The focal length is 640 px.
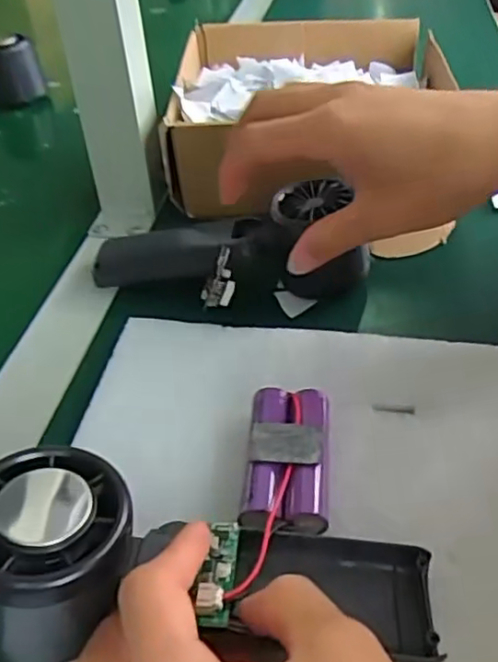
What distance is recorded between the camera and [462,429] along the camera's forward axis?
299mm

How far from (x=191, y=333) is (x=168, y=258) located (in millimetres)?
57

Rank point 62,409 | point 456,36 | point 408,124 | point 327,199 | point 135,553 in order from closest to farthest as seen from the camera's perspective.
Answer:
point 135,553
point 408,124
point 62,409
point 327,199
point 456,36

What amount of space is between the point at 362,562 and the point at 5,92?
59.5 cm

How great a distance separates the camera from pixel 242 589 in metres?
0.218

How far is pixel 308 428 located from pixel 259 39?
40.5 centimetres

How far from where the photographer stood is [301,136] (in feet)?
0.913

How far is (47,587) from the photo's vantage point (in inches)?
7.63

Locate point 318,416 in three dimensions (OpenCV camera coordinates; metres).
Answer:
(0.032, 0.039, 0.291)

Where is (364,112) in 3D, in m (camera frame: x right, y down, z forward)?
(0.049, -0.093, 0.267)

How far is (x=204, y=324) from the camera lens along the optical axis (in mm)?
354

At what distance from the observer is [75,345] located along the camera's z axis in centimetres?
35.3

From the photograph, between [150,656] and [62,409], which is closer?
[150,656]

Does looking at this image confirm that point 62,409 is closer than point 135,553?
No

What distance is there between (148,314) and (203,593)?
0.180 meters

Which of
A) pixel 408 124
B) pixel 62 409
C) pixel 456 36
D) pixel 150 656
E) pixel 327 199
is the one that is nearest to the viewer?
pixel 150 656

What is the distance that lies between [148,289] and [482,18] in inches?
36.76

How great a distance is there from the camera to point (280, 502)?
0.824 ft

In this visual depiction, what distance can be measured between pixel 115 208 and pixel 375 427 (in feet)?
0.844

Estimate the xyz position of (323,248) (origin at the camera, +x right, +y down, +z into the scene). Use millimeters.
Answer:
(36, -40, 305)

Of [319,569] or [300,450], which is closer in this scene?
[319,569]

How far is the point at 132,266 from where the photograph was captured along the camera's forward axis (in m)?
0.387

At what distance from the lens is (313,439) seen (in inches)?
10.64
